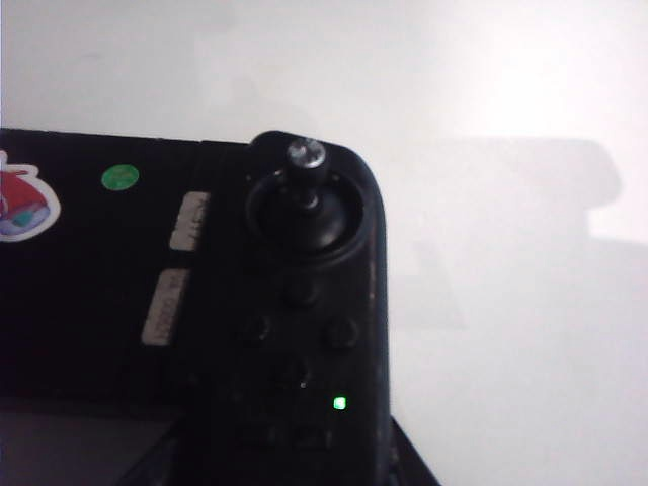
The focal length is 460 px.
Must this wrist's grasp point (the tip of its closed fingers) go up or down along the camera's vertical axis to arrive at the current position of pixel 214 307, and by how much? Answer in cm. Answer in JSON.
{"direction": "up", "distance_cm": 2.3}

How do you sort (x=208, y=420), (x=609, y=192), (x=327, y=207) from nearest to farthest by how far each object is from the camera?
(x=208, y=420) < (x=327, y=207) < (x=609, y=192)

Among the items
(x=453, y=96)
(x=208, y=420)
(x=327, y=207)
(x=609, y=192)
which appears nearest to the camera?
(x=208, y=420)

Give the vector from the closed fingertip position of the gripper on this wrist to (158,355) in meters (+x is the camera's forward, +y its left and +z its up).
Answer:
(0.006, 0.029, 0.012)

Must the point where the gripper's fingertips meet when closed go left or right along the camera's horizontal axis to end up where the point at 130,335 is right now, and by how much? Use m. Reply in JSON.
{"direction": "left", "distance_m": 0.037}

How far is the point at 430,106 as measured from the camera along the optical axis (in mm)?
175

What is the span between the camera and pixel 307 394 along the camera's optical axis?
8.5 cm

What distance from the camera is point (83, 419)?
116mm

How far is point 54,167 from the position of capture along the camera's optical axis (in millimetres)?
133

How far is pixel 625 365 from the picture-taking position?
0.130 m

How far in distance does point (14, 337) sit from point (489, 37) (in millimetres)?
197

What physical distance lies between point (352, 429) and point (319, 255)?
0.038 m

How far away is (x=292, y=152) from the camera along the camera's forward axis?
3.89 inches

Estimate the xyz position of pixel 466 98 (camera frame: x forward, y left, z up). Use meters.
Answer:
(0.178, -0.052, 0.055)

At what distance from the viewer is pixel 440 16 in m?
0.201

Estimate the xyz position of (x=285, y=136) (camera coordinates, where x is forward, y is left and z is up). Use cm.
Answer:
(12.6, 1.2, 2.9)

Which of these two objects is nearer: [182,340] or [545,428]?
[182,340]

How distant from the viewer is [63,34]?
189mm

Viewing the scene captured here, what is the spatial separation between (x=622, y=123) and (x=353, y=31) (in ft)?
0.364

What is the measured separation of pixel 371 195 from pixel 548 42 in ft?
0.446

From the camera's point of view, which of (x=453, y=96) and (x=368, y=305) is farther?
(x=453, y=96)

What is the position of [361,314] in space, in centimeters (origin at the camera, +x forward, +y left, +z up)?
(9.5, -0.7, -1.5)

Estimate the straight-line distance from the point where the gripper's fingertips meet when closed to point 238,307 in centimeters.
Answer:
2.6

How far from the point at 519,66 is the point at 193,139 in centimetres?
13.2

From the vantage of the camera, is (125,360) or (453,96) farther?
(453,96)

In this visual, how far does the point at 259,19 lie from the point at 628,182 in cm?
15.7

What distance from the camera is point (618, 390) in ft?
0.416
